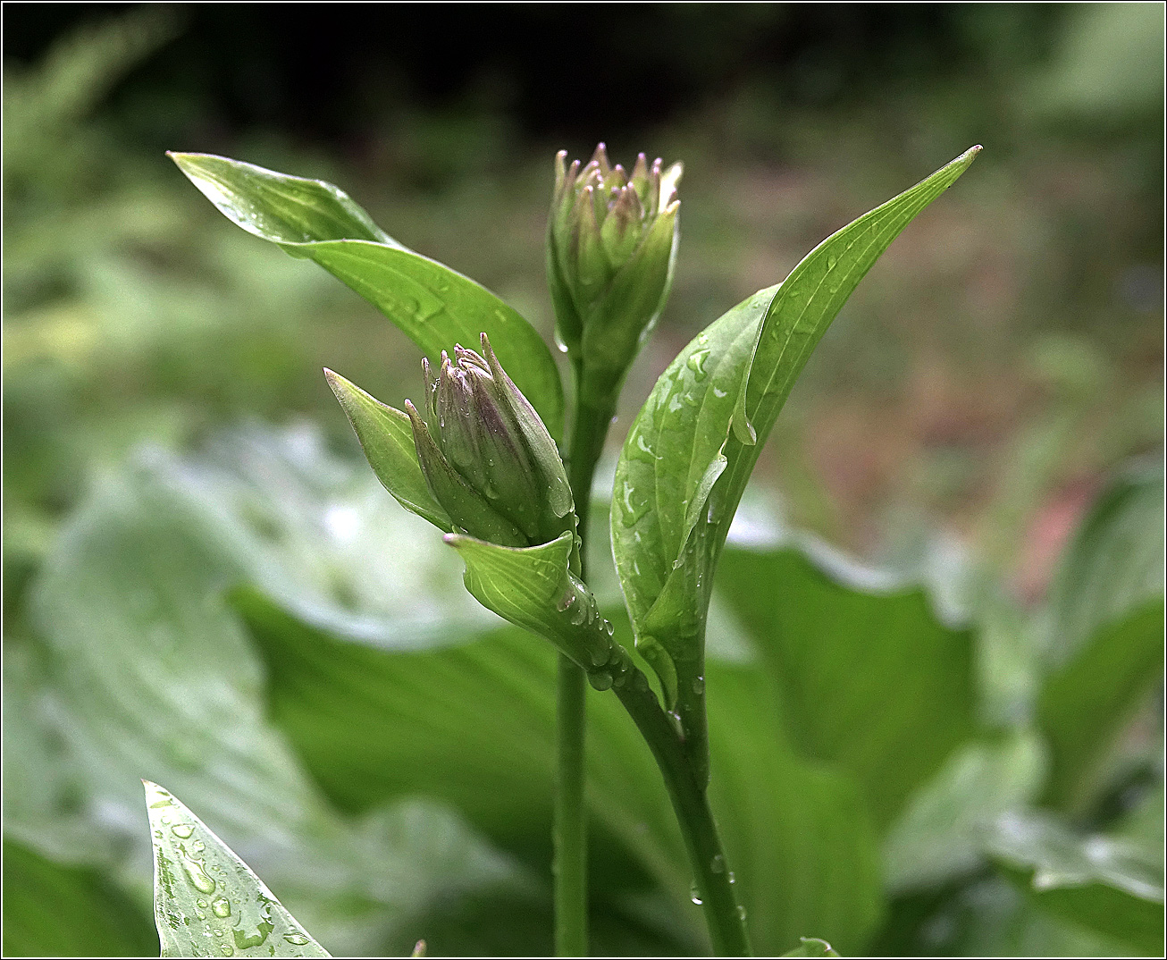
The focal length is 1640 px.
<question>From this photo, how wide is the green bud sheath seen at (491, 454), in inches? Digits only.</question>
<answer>0.8</answer>
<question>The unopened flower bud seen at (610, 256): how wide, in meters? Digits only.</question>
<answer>0.023</answer>
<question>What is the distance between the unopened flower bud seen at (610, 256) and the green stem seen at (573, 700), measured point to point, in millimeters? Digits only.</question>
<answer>82</answer>
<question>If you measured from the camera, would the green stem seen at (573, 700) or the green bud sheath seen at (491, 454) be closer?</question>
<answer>green bud sheath</answer>
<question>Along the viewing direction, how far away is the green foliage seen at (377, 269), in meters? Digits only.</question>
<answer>0.287</answer>
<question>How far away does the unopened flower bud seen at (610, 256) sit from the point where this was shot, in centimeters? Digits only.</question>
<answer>29.8</answer>
